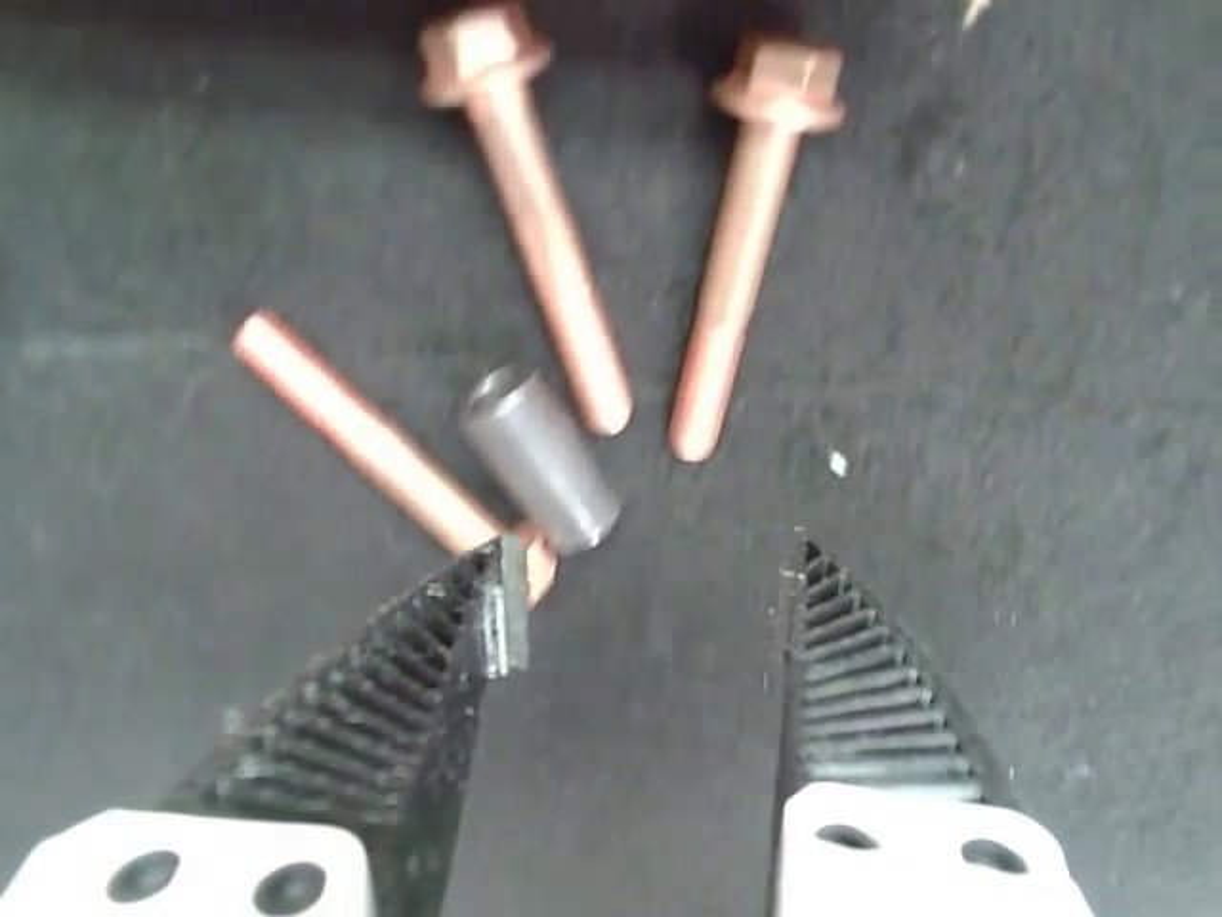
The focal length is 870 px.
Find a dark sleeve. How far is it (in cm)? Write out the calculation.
Position in the image: (541, 459)
Endpoints: (481, 379), (602, 539)
Size in the image = sqrt((602 - 481)^2 + (539 - 379)^2) = 201 px
Actual size ≈ 3.8 cm
Distance = focal length * actual size / size in the image = 870 * 3.8 / 201 = 16.4 cm
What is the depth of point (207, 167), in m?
0.132
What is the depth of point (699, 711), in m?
0.186
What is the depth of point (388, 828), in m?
0.080
